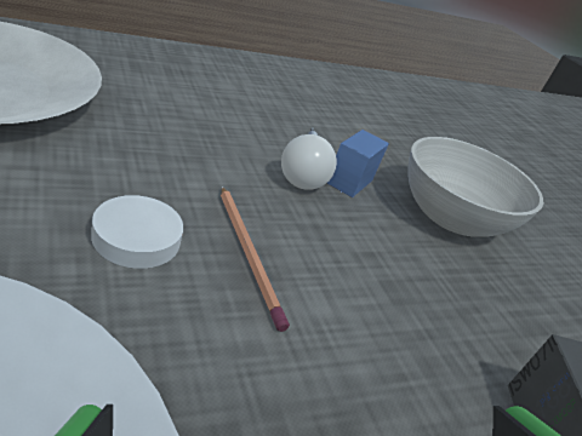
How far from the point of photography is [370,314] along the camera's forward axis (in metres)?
0.328

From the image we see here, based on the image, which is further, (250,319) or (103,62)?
(103,62)

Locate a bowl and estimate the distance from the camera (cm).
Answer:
[473, 183], 47.4 cm

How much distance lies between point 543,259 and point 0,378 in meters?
0.396

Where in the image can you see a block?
(358, 162)

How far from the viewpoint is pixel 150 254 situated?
29.8 centimetres

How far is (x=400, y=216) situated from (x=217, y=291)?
0.609 ft

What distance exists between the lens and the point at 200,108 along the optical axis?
18.96 inches

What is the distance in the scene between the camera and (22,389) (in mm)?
216

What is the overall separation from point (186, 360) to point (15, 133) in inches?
8.83

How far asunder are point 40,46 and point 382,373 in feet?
1.292

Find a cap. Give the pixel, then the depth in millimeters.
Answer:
(136,231), 306 millimeters

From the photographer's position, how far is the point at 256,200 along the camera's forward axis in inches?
15.36

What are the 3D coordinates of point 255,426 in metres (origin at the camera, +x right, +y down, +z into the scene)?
(-0.017, 0.097, 0.245)

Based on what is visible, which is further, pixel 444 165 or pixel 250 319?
pixel 444 165

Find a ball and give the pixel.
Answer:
(308, 161)

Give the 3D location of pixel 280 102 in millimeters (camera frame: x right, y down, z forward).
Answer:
(-11, -118, 541)

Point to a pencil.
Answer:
(256, 264)

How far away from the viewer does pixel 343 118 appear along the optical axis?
0.554 metres

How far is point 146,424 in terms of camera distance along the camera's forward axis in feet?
0.681

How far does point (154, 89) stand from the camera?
48.7 centimetres

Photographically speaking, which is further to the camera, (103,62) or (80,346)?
(103,62)
